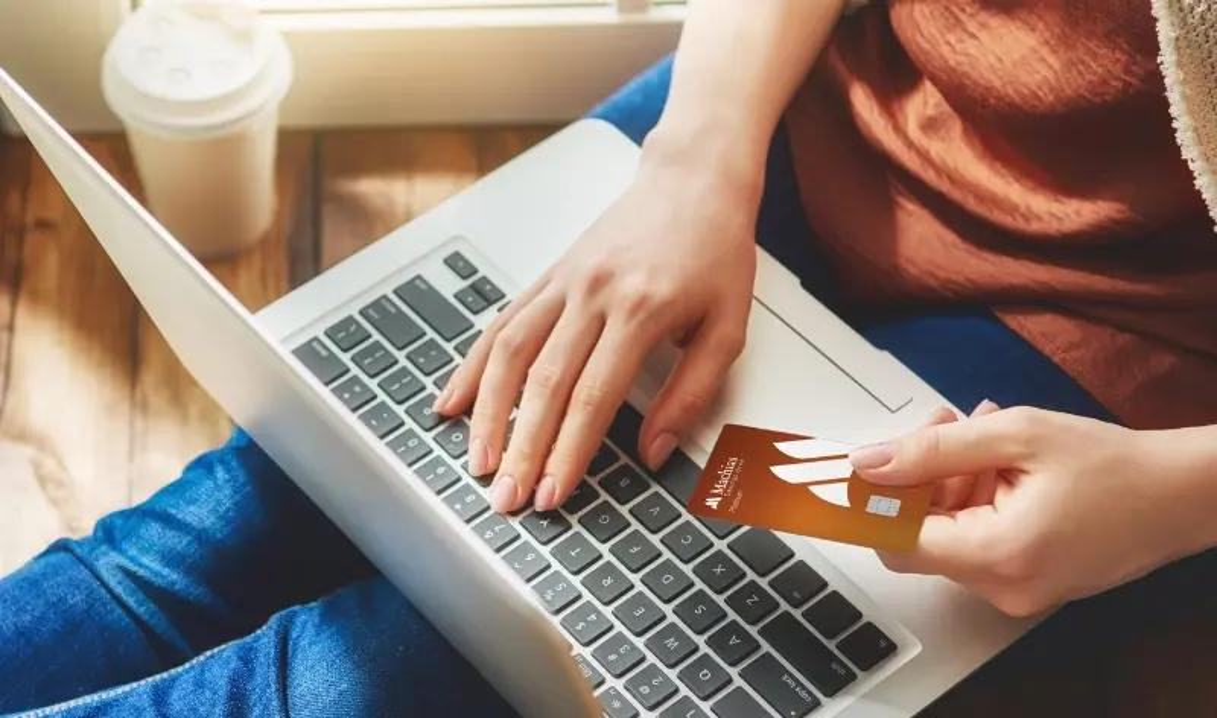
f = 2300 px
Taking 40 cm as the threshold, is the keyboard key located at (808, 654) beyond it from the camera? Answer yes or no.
yes
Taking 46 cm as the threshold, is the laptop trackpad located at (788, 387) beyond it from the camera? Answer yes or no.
yes
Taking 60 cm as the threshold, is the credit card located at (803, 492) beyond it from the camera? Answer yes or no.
yes
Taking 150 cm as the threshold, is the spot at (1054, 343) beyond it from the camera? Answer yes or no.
no
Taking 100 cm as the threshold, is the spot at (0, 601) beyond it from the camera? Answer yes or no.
no
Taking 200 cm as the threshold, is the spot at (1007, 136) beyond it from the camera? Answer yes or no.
no
